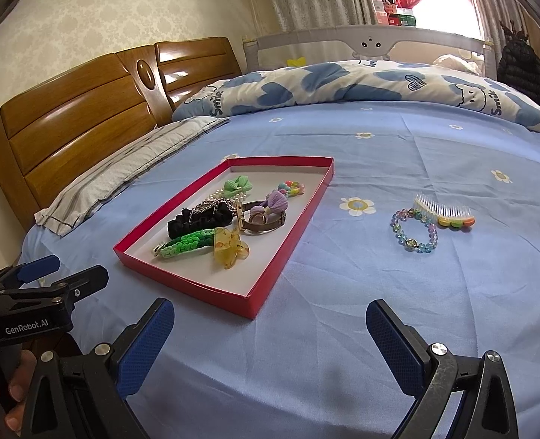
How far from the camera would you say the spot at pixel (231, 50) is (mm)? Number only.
1476
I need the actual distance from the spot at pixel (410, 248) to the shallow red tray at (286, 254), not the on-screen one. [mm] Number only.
126
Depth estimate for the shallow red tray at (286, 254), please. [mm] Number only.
213
